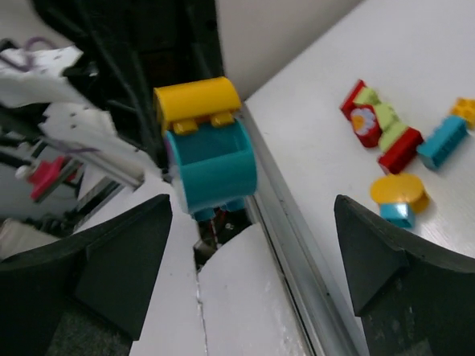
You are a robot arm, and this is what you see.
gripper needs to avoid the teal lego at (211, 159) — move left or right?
right
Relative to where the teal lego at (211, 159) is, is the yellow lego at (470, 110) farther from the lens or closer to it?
farther
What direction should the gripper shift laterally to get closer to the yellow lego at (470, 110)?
right
